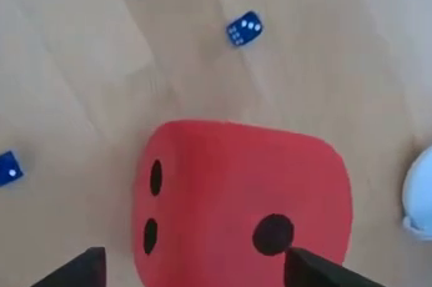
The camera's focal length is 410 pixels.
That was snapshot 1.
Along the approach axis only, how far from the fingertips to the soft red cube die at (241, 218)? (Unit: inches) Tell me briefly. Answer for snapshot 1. Approx. 1.9 inches.
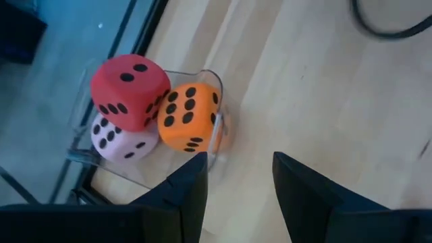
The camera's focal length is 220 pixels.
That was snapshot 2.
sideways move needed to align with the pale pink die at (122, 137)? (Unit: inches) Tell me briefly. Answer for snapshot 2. Should be 6.4 inches left.
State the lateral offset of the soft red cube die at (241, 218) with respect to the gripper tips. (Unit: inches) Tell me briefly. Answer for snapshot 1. For the soft red cube die at (241, 218): 0.8 inches right.
